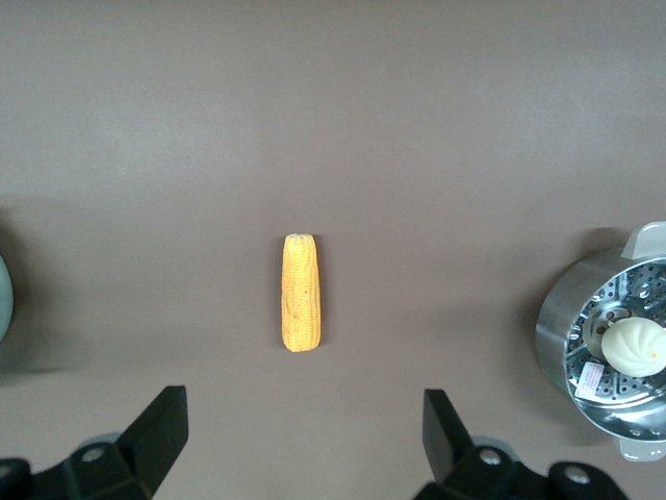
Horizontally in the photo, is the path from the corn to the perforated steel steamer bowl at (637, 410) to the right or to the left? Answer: Right
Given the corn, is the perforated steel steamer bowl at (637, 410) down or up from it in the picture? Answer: Down
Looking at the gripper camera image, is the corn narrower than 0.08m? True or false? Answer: True
